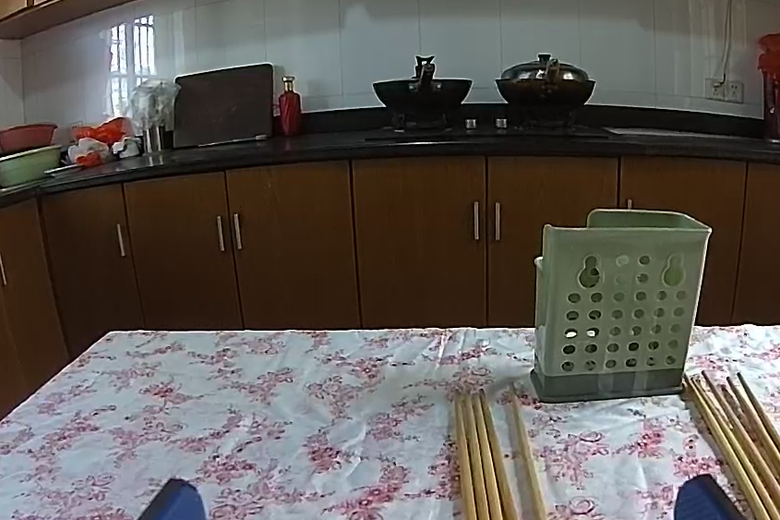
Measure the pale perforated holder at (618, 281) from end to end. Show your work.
Actual span ~ 15.8 cm
Edges: (618, 398), (624, 209)
Span in the image = sqrt((624 - 618)**2 + (398 - 209)**2) = 189 px
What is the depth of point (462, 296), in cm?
167.4
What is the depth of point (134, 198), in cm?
157.9
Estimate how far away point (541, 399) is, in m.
0.455
